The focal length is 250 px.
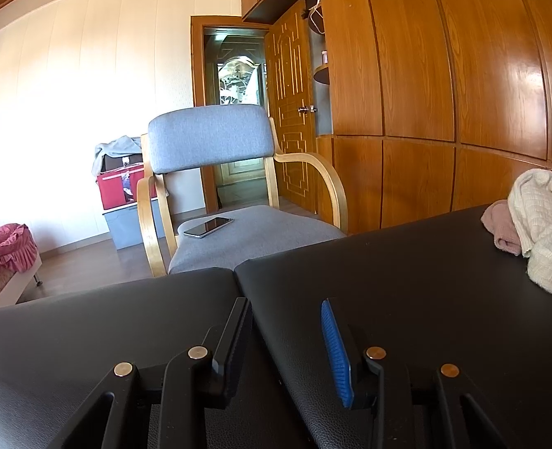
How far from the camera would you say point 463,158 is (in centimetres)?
70.0

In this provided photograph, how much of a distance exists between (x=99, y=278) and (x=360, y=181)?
1.758 meters

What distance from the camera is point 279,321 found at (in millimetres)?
240

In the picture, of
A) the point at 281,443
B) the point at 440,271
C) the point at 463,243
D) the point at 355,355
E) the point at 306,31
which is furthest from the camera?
the point at 306,31

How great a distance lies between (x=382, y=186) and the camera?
1121 millimetres

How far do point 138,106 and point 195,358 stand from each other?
250.5 cm

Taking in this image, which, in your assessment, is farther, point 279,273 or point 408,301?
point 279,273

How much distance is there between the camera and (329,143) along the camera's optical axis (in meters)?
1.421

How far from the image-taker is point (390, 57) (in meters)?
0.841

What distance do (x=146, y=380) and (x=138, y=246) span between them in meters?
2.094

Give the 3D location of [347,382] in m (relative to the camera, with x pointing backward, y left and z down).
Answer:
(-0.067, -0.023, 0.051)

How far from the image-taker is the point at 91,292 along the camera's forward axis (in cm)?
30.4

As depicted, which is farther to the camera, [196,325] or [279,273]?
[279,273]

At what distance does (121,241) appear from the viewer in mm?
1816

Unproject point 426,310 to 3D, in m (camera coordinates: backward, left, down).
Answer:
(-0.224, -0.160, 0.090)

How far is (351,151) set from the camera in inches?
50.16

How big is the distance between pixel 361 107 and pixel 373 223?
59.9 centimetres

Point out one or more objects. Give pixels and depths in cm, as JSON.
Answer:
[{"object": "black leather-like table", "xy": [395, 278], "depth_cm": 28.8}, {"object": "pink garment", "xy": [502, 229], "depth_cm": 31.9}]
